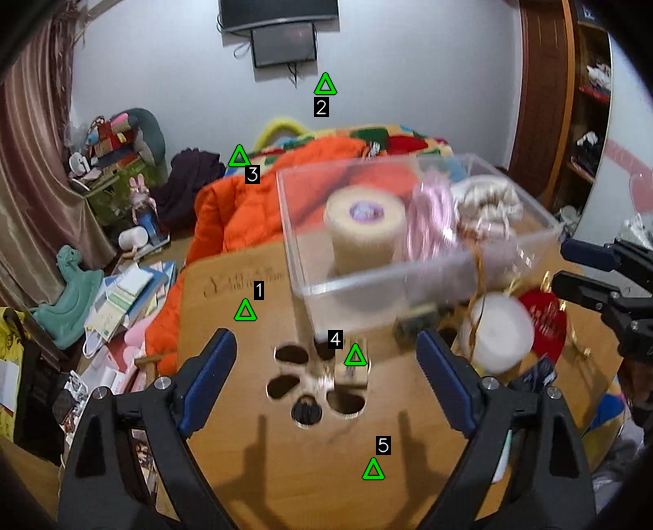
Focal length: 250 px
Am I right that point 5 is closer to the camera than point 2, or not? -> Yes
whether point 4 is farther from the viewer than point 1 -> No
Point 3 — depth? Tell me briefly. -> Point 3 is at a depth of 62.8 inches.
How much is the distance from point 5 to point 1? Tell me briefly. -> Measured in 3D, the distance from point 5 to point 1 is 6.6 inches.
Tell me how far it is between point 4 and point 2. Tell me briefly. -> The distance of point 4 from point 2 is about 68.8 inches.
